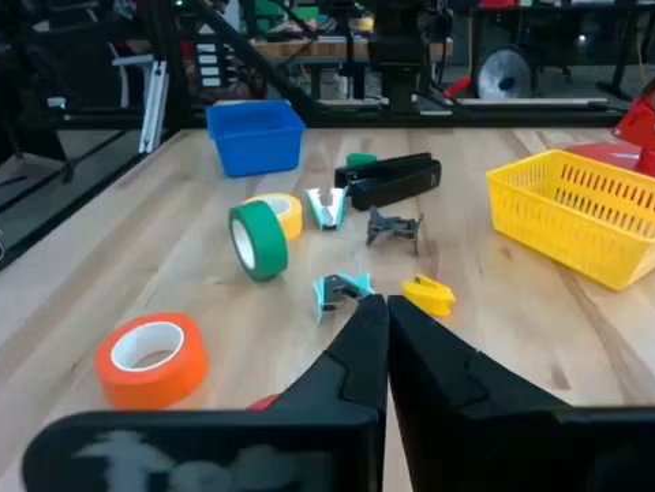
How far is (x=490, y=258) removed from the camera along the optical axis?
37.8 cm

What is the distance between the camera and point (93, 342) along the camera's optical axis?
0.319 m

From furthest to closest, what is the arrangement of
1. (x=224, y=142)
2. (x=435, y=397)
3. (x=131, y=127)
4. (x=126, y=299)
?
(x=131, y=127) → (x=224, y=142) → (x=126, y=299) → (x=435, y=397)

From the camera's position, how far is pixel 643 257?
11.96 inches

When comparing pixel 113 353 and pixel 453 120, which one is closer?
pixel 113 353

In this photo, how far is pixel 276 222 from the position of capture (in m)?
0.348

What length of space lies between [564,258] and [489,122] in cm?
39.3

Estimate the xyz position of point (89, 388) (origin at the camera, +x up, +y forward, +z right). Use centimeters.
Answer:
(-8.9, 28.4, -14.7)

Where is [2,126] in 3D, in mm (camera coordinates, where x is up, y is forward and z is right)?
(791, 3042, -2149)

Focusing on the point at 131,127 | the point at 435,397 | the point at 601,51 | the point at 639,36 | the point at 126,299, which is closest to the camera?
the point at 435,397

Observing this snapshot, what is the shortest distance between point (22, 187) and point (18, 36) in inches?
96.55

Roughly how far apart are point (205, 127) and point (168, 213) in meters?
0.313

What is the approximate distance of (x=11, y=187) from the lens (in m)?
2.776

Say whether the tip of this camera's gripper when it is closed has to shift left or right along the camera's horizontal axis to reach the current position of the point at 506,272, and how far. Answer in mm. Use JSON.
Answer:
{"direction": "right", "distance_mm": 132}

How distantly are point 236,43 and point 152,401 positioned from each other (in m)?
0.577

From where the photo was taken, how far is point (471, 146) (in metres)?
0.616

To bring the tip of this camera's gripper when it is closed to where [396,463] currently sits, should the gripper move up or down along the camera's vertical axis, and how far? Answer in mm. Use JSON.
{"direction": "down", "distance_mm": 94}

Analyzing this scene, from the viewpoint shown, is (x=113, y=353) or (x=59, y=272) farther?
(x=59, y=272)

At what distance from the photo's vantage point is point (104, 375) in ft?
0.858

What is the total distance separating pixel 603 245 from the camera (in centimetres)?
32.2

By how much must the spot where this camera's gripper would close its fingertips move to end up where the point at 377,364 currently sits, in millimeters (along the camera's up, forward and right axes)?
(-1, -38, -9)

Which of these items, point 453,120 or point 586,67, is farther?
point 586,67

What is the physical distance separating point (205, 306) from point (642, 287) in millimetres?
341

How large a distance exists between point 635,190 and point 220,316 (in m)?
0.375

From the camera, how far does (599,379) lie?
0.864 feet

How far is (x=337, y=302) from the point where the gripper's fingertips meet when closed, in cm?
22.2

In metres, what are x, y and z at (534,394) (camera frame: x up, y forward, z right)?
(-0.021, 0.060, 0.029)
